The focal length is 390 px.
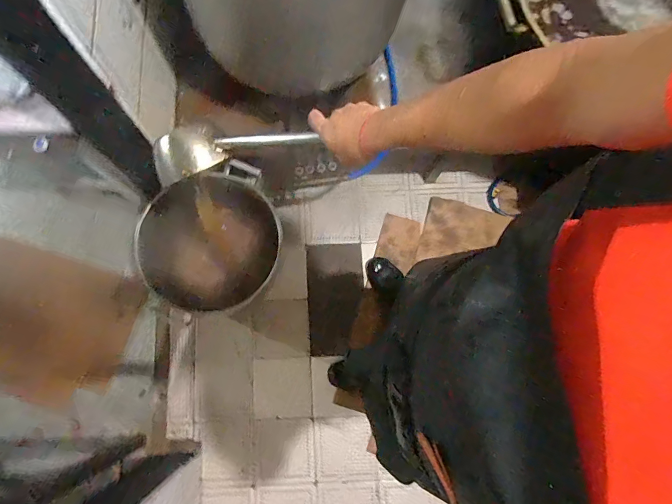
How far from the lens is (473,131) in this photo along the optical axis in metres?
0.430

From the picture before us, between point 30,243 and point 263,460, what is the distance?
110.2 centimetres

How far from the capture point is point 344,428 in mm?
1262

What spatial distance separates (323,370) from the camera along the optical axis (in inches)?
51.87

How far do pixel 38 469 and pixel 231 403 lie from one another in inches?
23.83

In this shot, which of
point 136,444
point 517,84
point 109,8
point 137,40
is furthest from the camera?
point 136,444

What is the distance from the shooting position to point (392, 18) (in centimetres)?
114.1

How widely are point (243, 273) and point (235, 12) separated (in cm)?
71.5

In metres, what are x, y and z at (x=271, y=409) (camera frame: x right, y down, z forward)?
(-0.216, 0.525, 1.251)

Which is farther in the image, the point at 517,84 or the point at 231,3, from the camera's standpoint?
the point at 231,3

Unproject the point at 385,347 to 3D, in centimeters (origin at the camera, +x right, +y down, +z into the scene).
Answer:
(17.0, 33.6, 136.0)

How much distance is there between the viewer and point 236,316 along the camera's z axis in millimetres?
1301

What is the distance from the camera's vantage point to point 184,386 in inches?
48.73

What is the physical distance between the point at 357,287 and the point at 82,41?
103.9cm

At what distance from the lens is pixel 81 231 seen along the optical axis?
1338mm

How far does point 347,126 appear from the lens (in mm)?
565

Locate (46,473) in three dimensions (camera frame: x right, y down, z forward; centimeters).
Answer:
(-88.8, 68.0, 109.5)

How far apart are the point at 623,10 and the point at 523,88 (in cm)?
96.9

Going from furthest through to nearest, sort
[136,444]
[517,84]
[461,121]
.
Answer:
[136,444]
[461,121]
[517,84]

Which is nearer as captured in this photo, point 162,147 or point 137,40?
point 162,147

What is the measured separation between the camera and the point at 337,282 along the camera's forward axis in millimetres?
1405

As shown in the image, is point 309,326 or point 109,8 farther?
point 309,326

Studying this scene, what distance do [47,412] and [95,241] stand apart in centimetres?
59.9
